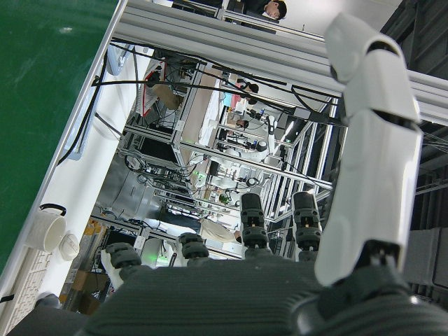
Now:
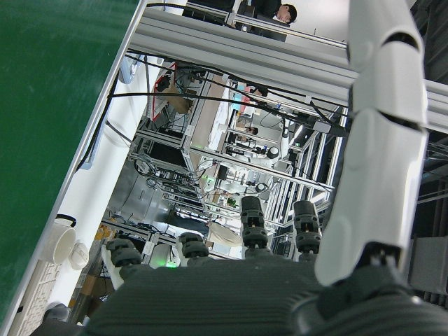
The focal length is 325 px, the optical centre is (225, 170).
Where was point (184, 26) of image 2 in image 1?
[172, 17]
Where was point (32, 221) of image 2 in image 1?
[23, 193]
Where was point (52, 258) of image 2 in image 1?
[43, 246]
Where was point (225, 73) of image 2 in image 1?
[209, 61]
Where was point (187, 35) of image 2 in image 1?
[172, 24]
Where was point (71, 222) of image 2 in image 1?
[61, 211]
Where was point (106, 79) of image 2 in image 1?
[92, 62]
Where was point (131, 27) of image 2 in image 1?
[116, 13]
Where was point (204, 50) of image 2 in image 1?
[189, 39]
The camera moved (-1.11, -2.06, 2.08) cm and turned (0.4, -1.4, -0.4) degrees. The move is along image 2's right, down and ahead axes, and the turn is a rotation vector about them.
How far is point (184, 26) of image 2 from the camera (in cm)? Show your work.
Same point in image 1: (172, 17)
Lens distortion: small
Corrected for the turn = (172, 17) rotated by (-0.4, 1.4, 0.4) degrees = (181, 20)
Parallax in y = 20 − 26 = -6 px, too small to triangulate
Depth by eye ≈ 48.4 cm
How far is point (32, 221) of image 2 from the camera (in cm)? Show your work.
Same point in image 1: (23, 193)
Lens distortion: small
Corrected for the turn = (23, 193) rotated by (-0.4, 1.4, 0.4) degrees = (34, 194)
Parallax in y = 194 − 221 = -27 px
Pixels from centre = 194 − 170 = 24 px
Depth = (focal length × move down − pixels from centre × move ahead) / parallax = (325 × (-2.06) − 24 × 2.08) / (-27) = (-669.5 − 49.92) / (-27) = -719.42 / (-27) = 26.6 cm
